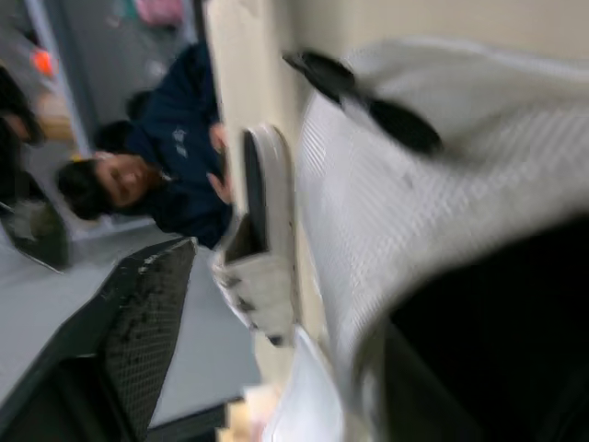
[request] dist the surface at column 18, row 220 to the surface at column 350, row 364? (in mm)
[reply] 168 millimetres
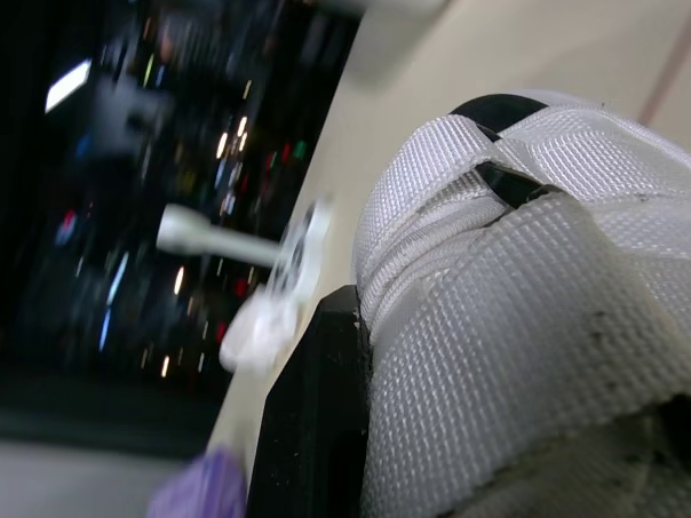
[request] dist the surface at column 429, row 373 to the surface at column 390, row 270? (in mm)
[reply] 19 millimetres
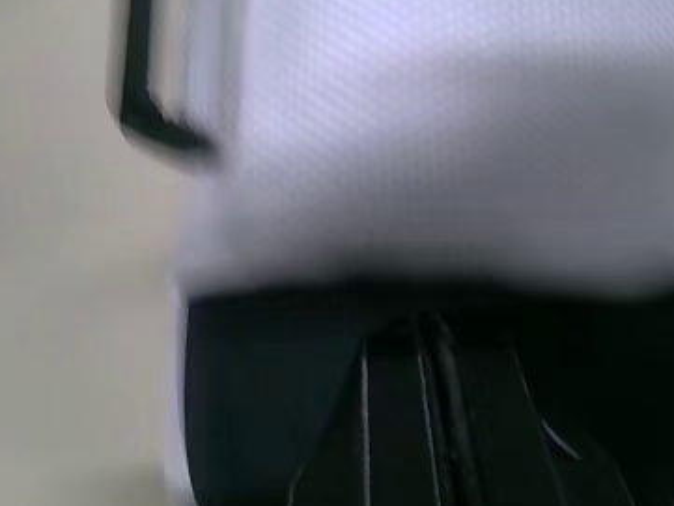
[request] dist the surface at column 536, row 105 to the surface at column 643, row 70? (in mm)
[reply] 15 millimetres
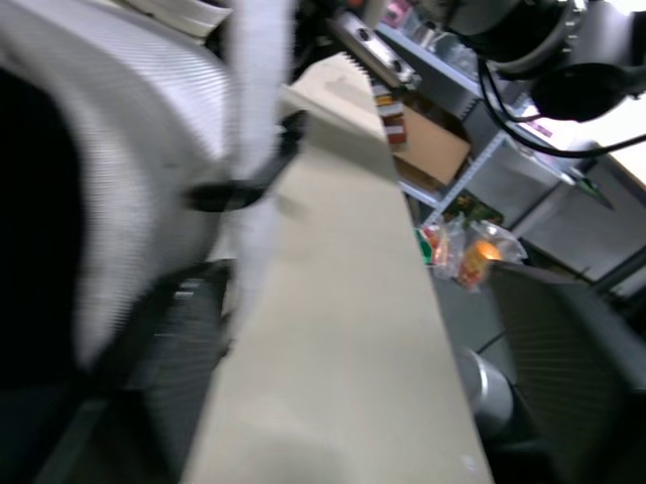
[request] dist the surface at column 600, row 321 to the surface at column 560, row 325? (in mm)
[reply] 6 millimetres
